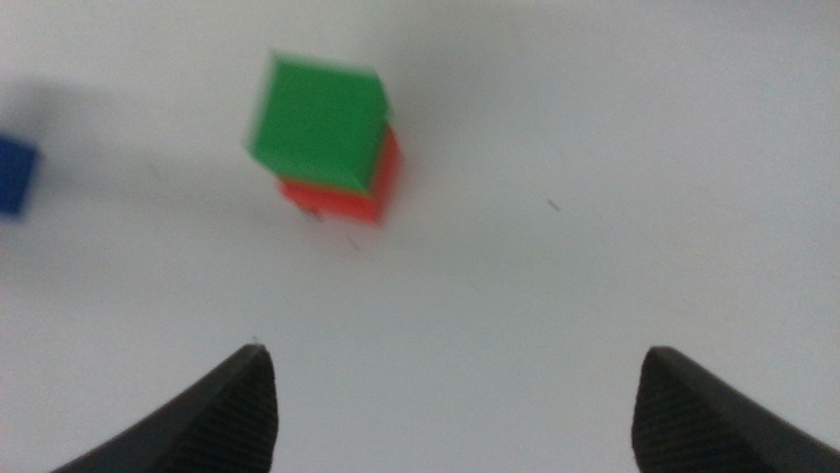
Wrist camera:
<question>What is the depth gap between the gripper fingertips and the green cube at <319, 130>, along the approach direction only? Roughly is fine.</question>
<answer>160 mm</answer>
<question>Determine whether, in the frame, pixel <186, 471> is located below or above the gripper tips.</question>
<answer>below</answer>
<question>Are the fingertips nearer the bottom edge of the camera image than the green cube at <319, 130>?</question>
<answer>yes</answer>
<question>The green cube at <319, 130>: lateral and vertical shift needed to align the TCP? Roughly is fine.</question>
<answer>50 mm to the left / 26 mm up</answer>
